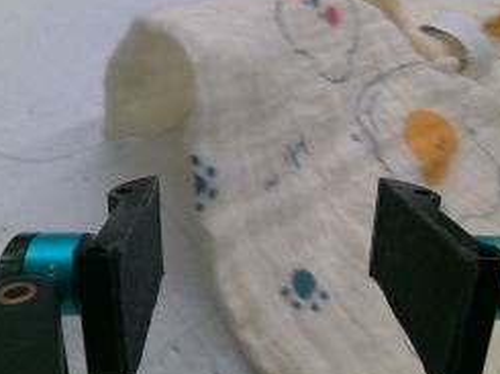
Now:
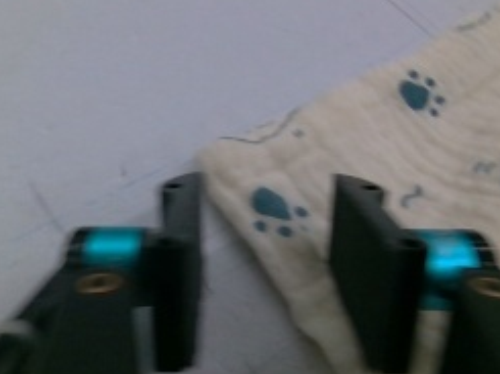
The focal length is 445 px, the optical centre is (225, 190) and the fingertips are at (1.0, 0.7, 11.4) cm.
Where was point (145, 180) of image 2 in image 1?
[46, 118]
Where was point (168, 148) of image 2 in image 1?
[63, 99]
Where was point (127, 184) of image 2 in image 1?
[32, 120]
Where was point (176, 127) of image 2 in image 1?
[69, 87]
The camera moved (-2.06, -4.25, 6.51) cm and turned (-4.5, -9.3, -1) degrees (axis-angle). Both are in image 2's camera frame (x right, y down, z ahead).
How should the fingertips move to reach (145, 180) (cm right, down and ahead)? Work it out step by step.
In image 1: (46, 118)
Lens distortion: small
Without the rotation = (46, 118) rotated by (4.5, 9.3, 1) degrees = (125, 84)
Shift in y = 84 - 180 = -96 px
Pixels from centre = 84 - 190 = -106 px
Depth = (focal length · move down - pixels from centre · move ahead) / shift = (445 · (-4.25) - (-106) · 6.51) / (-96) = (-1891.25 - (-690.06)) / (-96) = -1201.19 / (-96) = 12.5 cm
Right of the camera = (x - centre x) · depth / focal length = (145 - 225) · 12.5 / 445 = -2.2 cm
Down from the camera = (y - centre y) · depth / focal length = (180 - 190) · 12.5 / 445 = -0.3 cm
Offset = (right, down, depth) - fingertips = (-2.2, -0.3, 12.5) - (1.0, 0.7, 11.4) = (-3.2, -1.0, 1.1) cm
Between the fingers? maybe
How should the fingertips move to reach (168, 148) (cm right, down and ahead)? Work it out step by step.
In image 1: (63, 99)
Lens distortion: small
Without the rotation = (63, 99) rotated by (4.5, 9.3, 1) degrees = (140, 65)
Shift in y = 65 - 148 = -83 px
Pixels from centre = 65 - 190 = -125 px
Depth = (focal length · move down - pixels from centre · move ahead) / shift = (445 · (-4.25) - (-125) · 6.51) / (-83) = (-1891.25 - (-813.75)) / (-83) = -1077.5 / (-83) = 13.0 cm
Right of the camera = (x - centre x) · depth / focal length = (168 - 225) · 13.0 / 445 = -1.7 cm
Down from the camera = (y - centre y) · depth / focal length = (148 - 190) · 13.0 / 445 = -1.2 cm
Offset = (right, down, depth) - fingertips = (-1.7, -1.2, 13.0) - (1.0, 0.7, 11.4) = (-2.7, -1.9, 1.6) cm
Between the fingers? no
